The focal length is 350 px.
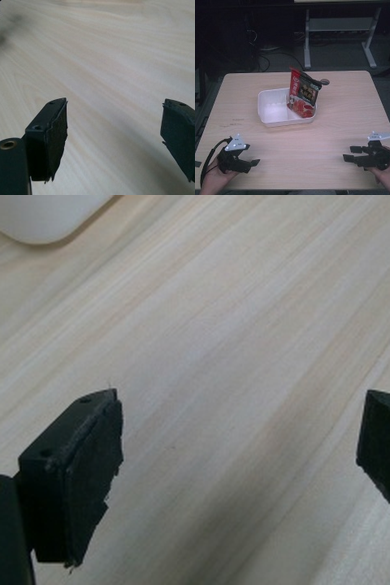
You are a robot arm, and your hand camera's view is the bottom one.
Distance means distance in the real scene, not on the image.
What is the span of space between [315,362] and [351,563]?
8.2cm

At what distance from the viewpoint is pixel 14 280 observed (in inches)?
7.08

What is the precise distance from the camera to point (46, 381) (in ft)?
0.51

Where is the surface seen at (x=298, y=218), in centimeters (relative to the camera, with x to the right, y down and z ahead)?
(5.8, -9.6, 19.5)

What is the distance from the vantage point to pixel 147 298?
6.85 inches

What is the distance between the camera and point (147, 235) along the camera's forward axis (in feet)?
0.63

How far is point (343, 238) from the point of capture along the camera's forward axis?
0.19 metres

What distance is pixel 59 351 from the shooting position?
16.3cm

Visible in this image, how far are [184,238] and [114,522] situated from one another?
0.477 feet

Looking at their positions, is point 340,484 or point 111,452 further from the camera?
point 340,484

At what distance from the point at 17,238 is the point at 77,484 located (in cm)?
15.6

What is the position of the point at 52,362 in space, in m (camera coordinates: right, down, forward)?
(-0.063, -0.012, 0.160)

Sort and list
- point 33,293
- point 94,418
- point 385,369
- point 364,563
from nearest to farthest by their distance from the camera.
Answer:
1. point 94,418
2. point 364,563
3. point 385,369
4. point 33,293

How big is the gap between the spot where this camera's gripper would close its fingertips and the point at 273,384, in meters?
0.05

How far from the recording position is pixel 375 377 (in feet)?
0.51

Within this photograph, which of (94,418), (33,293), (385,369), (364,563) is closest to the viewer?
(94,418)

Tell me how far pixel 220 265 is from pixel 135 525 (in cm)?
13.0

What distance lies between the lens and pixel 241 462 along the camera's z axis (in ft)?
0.46

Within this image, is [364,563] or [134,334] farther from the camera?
[134,334]

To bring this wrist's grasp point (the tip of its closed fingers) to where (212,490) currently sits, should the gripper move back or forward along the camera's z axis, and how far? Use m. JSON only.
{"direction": "forward", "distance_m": 0.024}

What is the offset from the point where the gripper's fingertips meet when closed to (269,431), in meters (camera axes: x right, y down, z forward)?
(0.016, 0.010, 0.033)

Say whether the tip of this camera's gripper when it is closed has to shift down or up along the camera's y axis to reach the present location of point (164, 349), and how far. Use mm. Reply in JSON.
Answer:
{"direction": "up", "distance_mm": 26}

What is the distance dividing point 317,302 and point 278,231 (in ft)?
0.17

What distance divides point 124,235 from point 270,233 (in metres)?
0.08

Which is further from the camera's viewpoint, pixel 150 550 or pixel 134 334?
pixel 134 334

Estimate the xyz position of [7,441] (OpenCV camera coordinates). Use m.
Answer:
(-0.076, 0.021, 0.146)

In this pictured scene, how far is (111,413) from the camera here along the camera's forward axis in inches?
3.69
